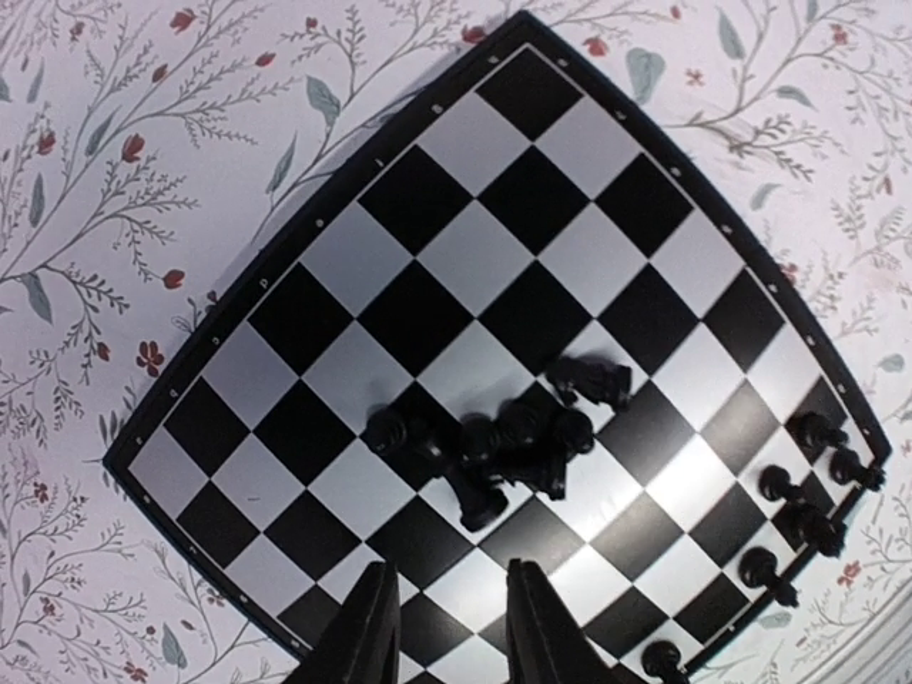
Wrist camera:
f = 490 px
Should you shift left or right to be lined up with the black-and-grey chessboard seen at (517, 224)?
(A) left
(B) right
(B) right
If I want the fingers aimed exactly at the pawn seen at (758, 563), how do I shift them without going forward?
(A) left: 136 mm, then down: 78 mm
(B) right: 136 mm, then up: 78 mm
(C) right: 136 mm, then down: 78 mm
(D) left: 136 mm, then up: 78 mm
(C) right: 136 mm, then down: 78 mm
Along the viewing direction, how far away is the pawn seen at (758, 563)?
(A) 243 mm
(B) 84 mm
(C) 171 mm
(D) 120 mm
(C) 171 mm
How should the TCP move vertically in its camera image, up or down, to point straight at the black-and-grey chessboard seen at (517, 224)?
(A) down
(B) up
(B) up
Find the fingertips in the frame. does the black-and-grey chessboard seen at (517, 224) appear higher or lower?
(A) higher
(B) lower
(A) higher
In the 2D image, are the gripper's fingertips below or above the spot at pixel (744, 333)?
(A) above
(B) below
(B) below
